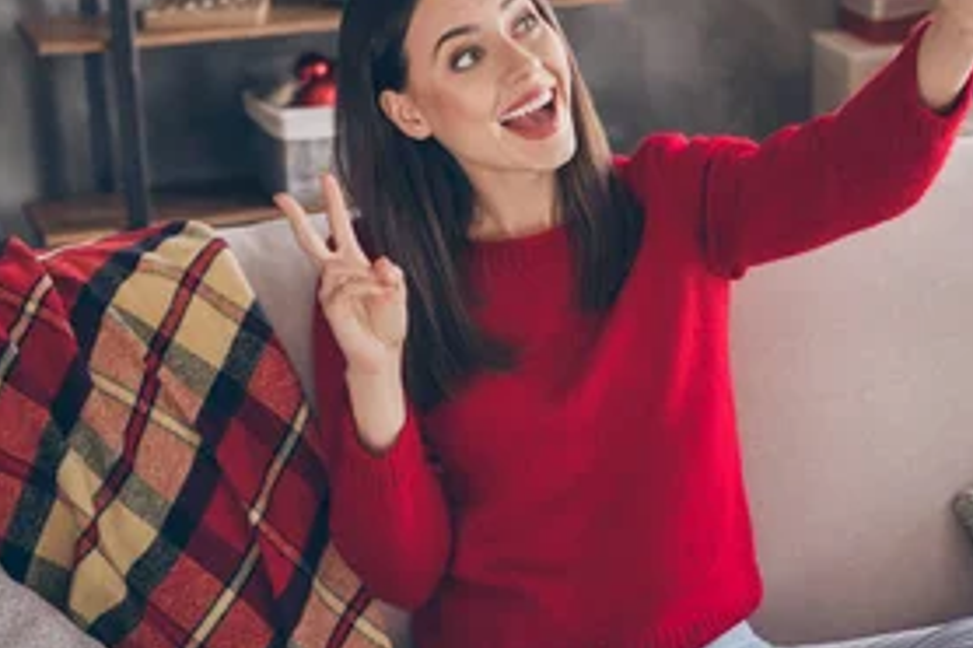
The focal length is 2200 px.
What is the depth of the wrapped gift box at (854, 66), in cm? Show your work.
Edges: (810, 47), (899, 47)
Actual size ≈ 18.4 cm
Apparent size = 899 - 810 = 89 px
Distance from the camera = focal length * actual size / apparent size = 2200 * 18.4 / 89 = 454.8 cm
